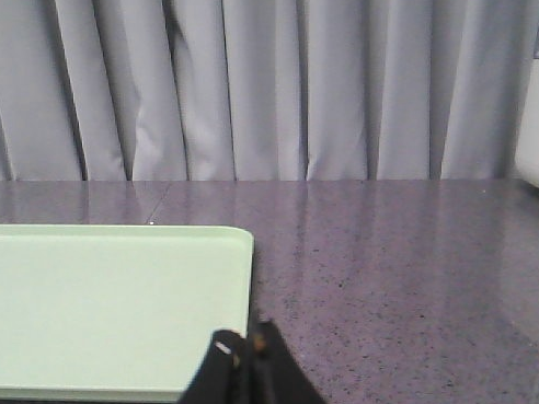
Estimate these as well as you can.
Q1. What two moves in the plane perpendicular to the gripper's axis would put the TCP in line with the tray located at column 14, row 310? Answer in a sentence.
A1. It's 0.162 m to the left and 0.124 m down.

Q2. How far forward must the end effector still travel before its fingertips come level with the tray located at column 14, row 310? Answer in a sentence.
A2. The tray located at column 14, row 310 is 0.240 m ahead.

